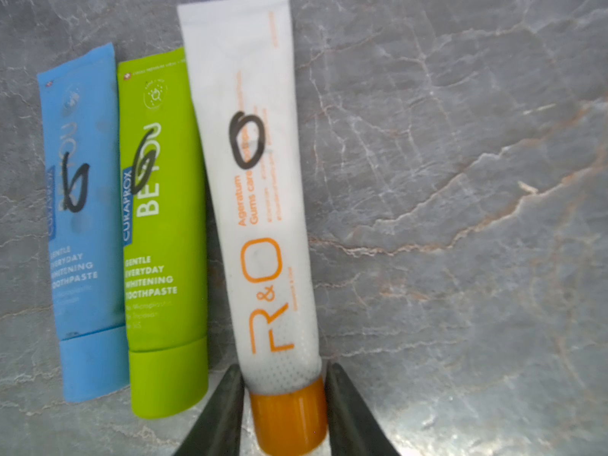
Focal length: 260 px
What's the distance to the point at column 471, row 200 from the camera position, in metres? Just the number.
0.112
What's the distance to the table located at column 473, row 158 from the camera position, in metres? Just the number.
0.113
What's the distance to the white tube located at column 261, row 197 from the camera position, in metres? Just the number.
0.087
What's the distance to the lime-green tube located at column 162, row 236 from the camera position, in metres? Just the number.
0.096
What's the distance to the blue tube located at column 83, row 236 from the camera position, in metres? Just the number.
0.099
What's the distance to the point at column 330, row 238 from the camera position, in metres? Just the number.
0.115
